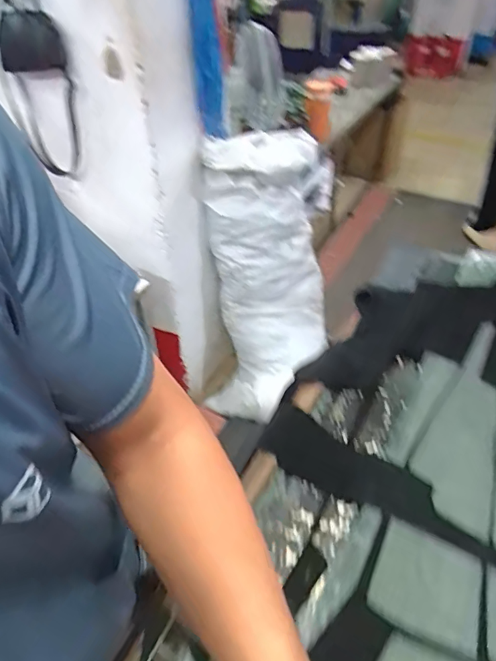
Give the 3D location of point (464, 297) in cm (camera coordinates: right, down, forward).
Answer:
(39.0, -5.9, 86.6)

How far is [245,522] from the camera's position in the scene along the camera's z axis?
1.085 feet

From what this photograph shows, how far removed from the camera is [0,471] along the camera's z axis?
0.693 ft

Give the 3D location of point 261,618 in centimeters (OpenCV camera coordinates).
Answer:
(0.9, 18.6, 31.0)

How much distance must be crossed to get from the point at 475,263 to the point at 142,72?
3.079ft

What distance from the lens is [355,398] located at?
27.64 inches

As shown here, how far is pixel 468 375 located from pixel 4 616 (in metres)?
0.647

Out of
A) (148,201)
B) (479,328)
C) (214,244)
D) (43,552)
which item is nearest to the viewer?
(43,552)

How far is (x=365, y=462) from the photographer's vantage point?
60.8 centimetres

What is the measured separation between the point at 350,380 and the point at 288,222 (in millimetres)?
1020

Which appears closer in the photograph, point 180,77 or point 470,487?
point 470,487

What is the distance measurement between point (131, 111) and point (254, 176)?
1.431 ft

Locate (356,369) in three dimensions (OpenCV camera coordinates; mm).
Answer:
(169, 60, 748)

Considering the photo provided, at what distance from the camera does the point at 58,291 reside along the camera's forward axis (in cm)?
26.0

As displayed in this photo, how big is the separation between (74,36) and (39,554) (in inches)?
53.61

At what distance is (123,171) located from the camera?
1.428 m

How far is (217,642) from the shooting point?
12.31 inches

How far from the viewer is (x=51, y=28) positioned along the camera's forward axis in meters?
1.255

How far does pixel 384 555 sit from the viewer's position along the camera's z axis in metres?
0.504

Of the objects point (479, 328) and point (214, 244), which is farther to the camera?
point (214, 244)

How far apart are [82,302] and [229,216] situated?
143.3cm

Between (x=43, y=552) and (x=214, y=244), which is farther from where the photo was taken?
(x=214, y=244)

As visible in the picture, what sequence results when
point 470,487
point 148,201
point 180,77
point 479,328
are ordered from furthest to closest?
1. point 148,201
2. point 180,77
3. point 479,328
4. point 470,487
